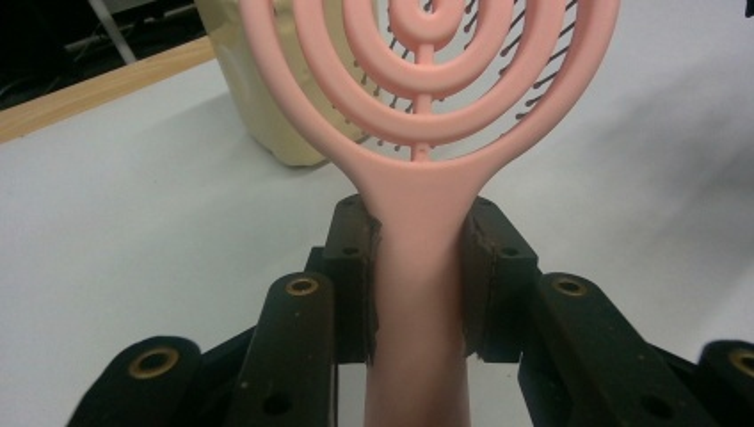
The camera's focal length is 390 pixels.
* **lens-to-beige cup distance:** 19 centimeters
